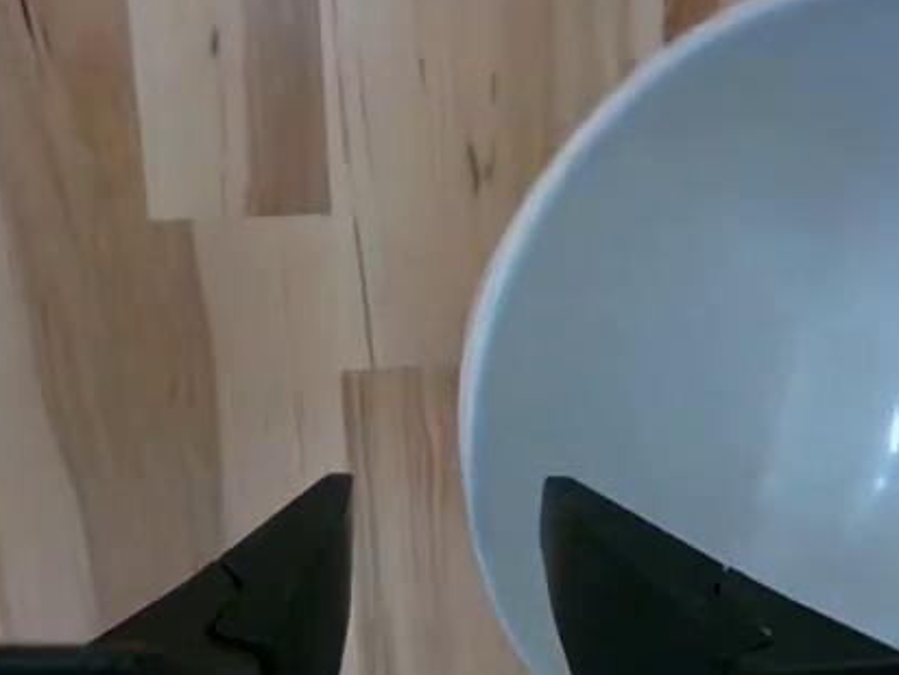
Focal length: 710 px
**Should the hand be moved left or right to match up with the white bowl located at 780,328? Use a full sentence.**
The side of the gripper that the white bowl located at 780,328 is on is the right.

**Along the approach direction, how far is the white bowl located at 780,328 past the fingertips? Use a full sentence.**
Moving straight along its axis, the tool tip reaches the level of the white bowl located at 780,328 after 8.9 cm.

